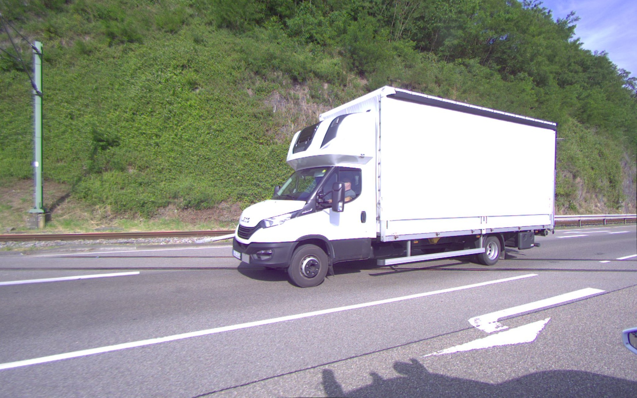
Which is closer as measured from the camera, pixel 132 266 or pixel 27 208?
pixel 132 266

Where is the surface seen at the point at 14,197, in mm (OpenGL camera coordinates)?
(-14428, 198, -15367)

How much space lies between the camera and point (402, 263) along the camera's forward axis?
26.9 feet

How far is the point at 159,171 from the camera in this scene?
1873 cm

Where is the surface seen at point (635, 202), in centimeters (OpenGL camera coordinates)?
(5101, -14, -5299)

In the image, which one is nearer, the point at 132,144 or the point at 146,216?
the point at 146,216

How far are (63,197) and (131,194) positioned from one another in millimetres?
2967

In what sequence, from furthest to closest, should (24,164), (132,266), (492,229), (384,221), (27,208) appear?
(24,164)
(27,208)
(492,229)
(132,266)
(384,221)

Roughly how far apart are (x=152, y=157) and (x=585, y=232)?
77.2 feet

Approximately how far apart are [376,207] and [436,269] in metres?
2.64

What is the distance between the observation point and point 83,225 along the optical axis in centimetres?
1487

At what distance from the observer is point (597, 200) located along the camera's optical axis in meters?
41.0

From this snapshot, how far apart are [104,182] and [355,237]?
16.3m

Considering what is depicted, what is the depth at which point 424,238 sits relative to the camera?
6779mm

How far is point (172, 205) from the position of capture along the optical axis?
1671 cm

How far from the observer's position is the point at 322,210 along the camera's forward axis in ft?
19.9

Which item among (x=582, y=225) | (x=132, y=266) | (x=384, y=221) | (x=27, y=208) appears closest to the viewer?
(x=384, y=221)

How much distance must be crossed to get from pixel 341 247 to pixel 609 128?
63.8 m

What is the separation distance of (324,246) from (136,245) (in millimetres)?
7488

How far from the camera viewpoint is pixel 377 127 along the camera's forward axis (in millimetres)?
6459

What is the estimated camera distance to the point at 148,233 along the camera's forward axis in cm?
1372

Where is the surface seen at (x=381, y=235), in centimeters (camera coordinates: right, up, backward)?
(121, -66, -651)

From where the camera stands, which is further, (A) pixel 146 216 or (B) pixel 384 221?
(A) pixel 146 216
